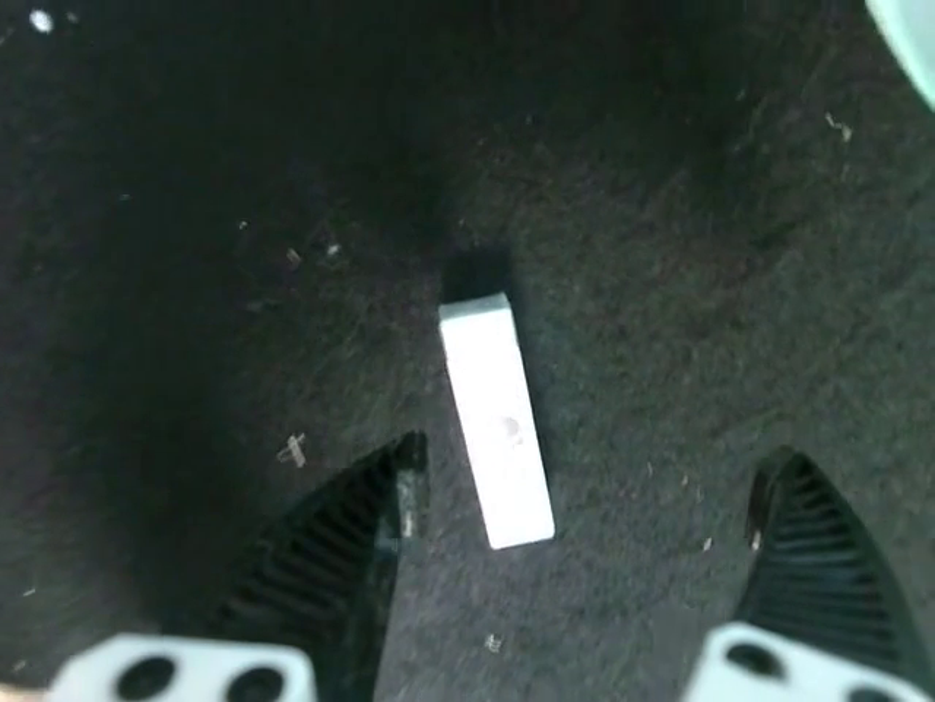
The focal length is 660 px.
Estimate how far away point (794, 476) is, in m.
0.110
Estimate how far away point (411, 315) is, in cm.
16.9
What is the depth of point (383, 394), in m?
0.175
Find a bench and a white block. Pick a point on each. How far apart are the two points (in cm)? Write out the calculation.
Bench: at (177, 220), depth: about 15.8 cm
White block: at (497, 421), depth: about 16.5 cm
Offset across the image: about 9.1 cm
Depth offset = 16.5 - 15.8 = 0.7 cm
Straight-line distance = sqrt(offset across the image^2 + depth offset^2) = sqrt(9.1^2 + 0.7^2) = 9.1 cm
